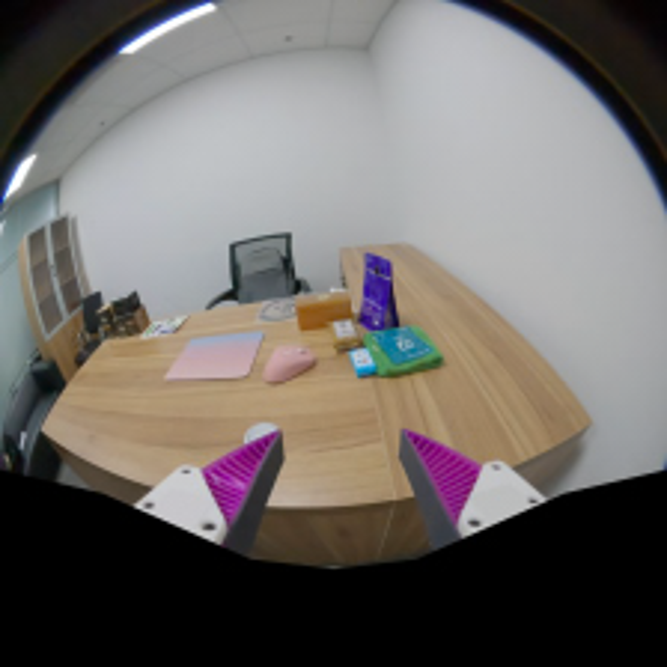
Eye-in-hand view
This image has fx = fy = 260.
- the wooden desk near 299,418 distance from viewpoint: 448mm
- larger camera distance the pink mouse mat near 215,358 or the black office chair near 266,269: the black office chair
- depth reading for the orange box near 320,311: 704mm
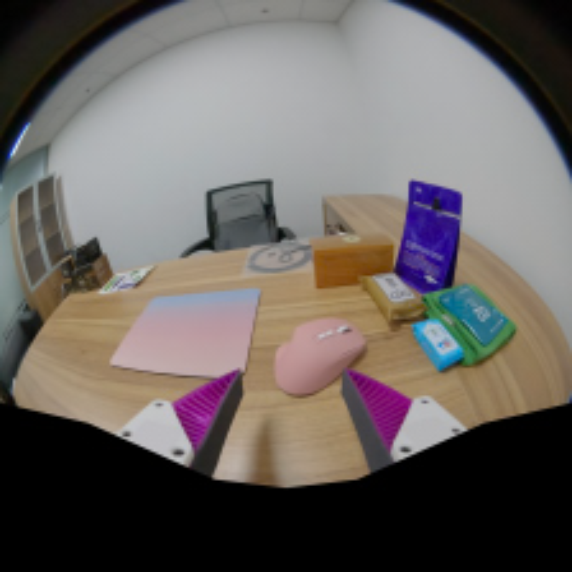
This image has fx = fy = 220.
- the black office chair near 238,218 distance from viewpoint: 1189mm
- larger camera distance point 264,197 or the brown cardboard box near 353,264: point 264,197
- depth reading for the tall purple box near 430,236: 325mm
